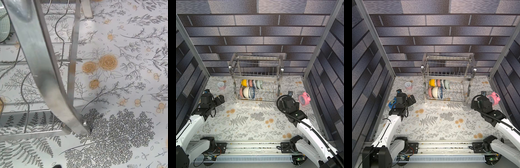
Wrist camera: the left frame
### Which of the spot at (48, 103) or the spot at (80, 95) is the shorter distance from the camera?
the spot at (48, 103)

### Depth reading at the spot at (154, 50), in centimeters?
approximately 32.4 cm

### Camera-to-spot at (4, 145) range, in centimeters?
approximately 30.4 cm

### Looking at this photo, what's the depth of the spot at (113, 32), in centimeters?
approximately 37.0 cm

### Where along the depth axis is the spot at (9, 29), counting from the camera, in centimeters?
approximately 38.0 cm

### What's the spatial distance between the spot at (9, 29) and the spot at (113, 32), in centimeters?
approximately 21.0 cm

